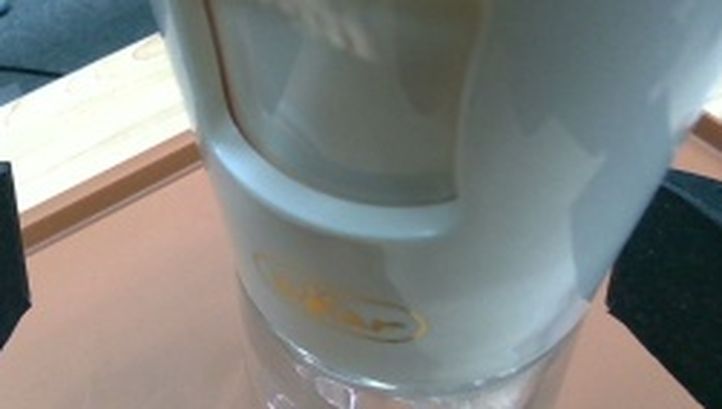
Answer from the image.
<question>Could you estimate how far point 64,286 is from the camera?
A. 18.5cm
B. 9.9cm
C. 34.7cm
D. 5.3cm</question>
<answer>A</answer>
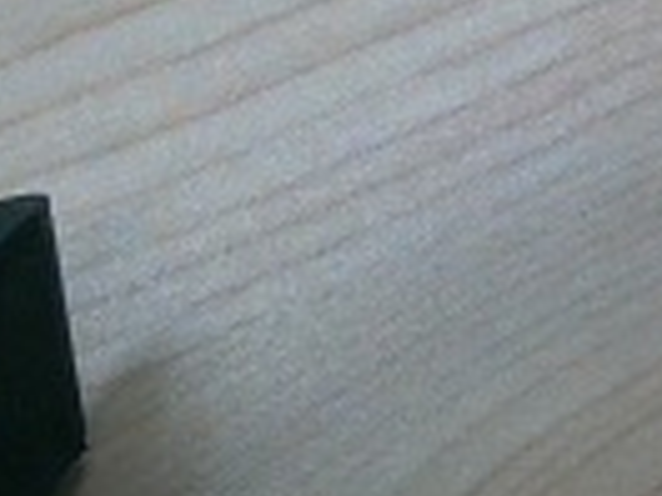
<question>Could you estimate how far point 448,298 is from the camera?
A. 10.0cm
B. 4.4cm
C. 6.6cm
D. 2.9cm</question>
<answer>A</answer>
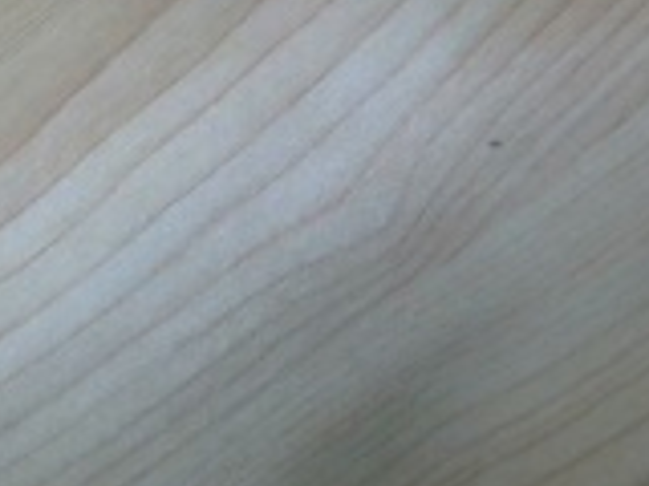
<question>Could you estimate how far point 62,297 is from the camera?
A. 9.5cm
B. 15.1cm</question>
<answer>B</answer>
